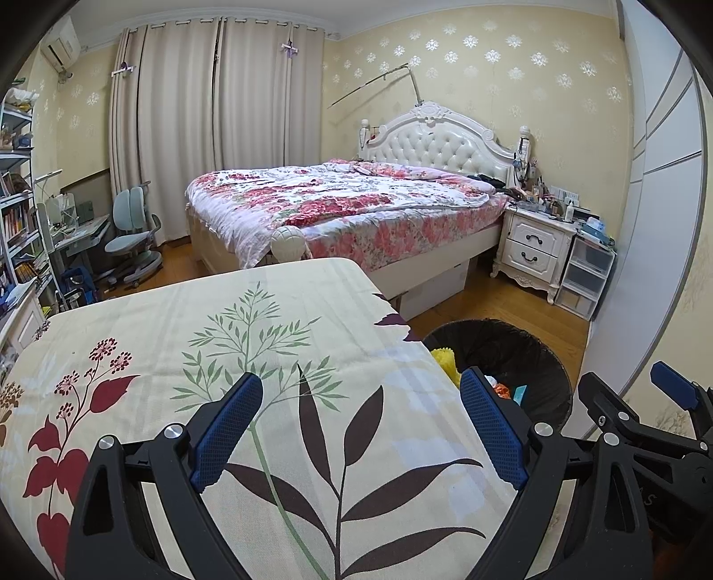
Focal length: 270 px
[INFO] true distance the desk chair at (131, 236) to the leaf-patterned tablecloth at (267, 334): 93.1 inches
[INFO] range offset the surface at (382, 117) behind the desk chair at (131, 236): 32.1 inches
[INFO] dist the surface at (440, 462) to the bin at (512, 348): 13.5 inches
